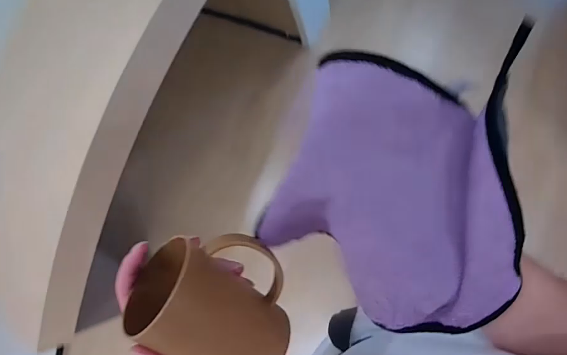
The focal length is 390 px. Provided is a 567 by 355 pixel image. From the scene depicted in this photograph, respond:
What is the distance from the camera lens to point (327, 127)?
216 millimetres

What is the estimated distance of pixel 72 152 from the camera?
72.2 centimetres

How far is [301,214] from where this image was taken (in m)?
0.260

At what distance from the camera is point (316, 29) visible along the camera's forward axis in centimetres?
142.3

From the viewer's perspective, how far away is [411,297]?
237 millimetres

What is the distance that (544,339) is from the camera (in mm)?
264

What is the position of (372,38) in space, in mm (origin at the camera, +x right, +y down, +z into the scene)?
(368, -603, 1579)

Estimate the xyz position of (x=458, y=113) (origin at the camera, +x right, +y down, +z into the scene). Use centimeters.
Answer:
(12.1, -4.7, 25.2)

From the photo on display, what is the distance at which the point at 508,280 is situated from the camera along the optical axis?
23.6cm

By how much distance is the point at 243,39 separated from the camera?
1.592 meters

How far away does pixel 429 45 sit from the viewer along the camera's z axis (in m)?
1.519
